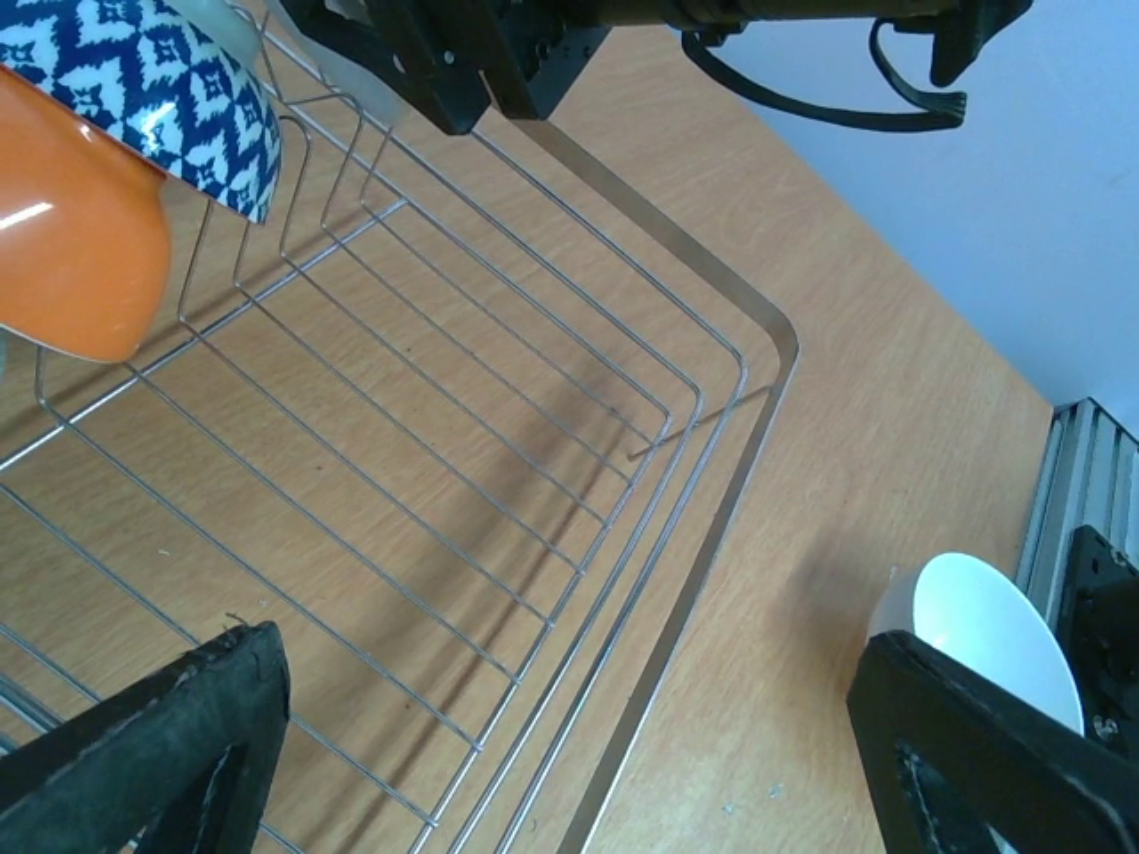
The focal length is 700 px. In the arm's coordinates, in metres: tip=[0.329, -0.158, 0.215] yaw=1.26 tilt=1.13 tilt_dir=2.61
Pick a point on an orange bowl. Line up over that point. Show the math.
Orange bowl: at (84, 232)
Spot straight below the gripper: (323, 817)
Offset right in the picture ≈ -0.114 m
Offset up in the picture ≈ 0.130 m
Picture right, in the arm's axes = (cos(yaw), sin(yaw)) = (cos(1.26), sin(1.26)) = (0.306, 0.952)
Picture up, in the arm's axes = (-sin(yaw), cos(yaw)) = (-0.952, 0.306)
Move = offset right · picture right + offset up · picture up = -0.114 · (0.306, 0.952) + 0.130 · (-0.952, 0.306) = (-0.159, -0.069) m
Target = tip + move = (0.329, -0.158) + (-0.159, -0.069) = (0.170, -0.227) m
Length of the move = √((-0.159)² + (-0.069)²) = 0.173 m
Lined up before moving (within 0.02 m)? 0.173 ≥ 0.02, so no
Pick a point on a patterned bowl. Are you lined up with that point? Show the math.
Patterned bowl: at (129, 63)
Spot straight below the gripper: (323, 817)
Offset right in the picture ≈ -0.116 m
Offset up in the picture ≈ 0.171 m
Picture right, in the arm's axes = (cos(yaw), sin(yaw)) = (cos(1.26), sin(1.26)) = (0.306, 0.952)
Picture up, in the arm's axes = (-sin(yaw), cos(yaw)) = (-0.952, 0.306)
Move = offset right · picture right + offset up · picture up = -0.116 · (0.306, 0.952) + 0.171 · (-0.952, 0.306) = (-0.198, -0.058) m
Target = tip + move = (0.329, -0.158) + (-0.198, -0.058) = (0.131, -0.216) m
Length of the move = √((-0.198)² + (-0.058)²) = 0.206 m
Lined up (within 0.02 m)? 0.206 ≥ 0.02, so no
